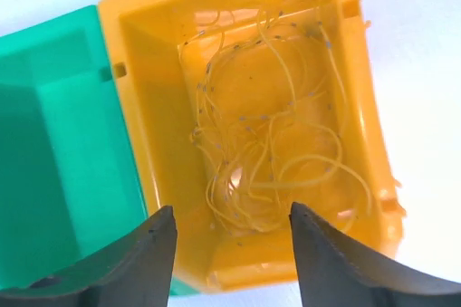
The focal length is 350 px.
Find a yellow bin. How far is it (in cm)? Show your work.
Location: (149, 119)
Opposite edges: (134, 150), (372, 92)
Apparent size = √((372 − 134)² + (150 − 92)²) = 245 px
Physical size ≈ 11.6 cm
Distance = focal length × physical size ÷ apparent size = 350 × 11.6 ÷ 245 = 16.6 cm
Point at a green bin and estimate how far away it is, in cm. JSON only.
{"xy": [36, 148], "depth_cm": 26.0}
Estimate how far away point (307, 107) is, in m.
0.228
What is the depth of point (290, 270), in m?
0.208
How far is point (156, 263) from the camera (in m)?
0.111
